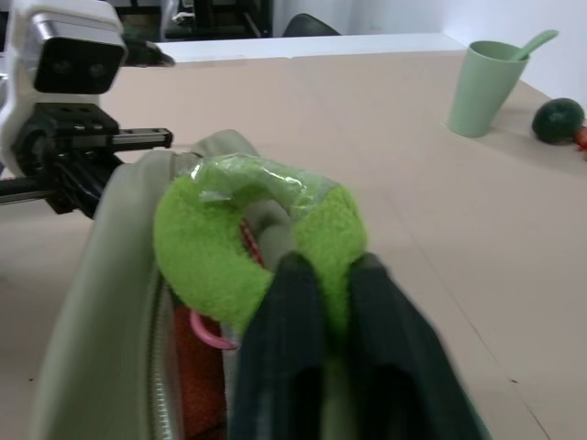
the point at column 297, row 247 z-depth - 0.10 m
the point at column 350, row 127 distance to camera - 0.47 m
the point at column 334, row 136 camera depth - 0.46 m
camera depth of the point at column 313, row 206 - 0.10 m
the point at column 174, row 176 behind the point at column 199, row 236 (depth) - 0.03 m
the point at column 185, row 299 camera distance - 0.10 m
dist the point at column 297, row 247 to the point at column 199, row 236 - 0.03 m
